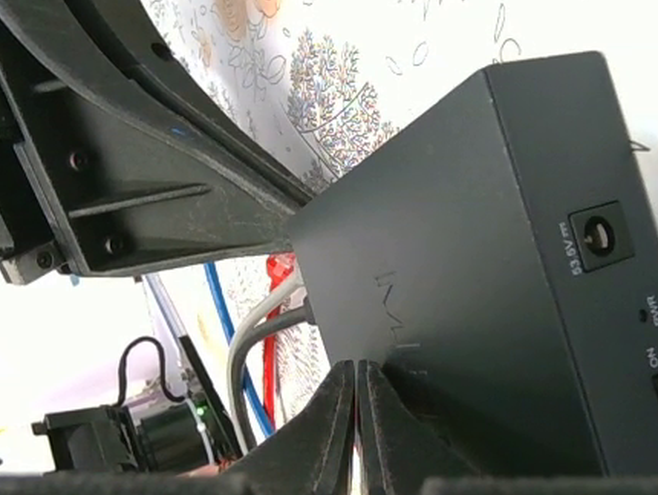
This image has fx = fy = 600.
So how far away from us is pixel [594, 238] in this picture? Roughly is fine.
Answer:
About 9 centimeters.
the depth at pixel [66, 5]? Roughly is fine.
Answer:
About 20 centimeters.
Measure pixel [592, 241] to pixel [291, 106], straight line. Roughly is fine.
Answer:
About 15 centimeters.
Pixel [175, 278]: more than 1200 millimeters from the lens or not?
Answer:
No.
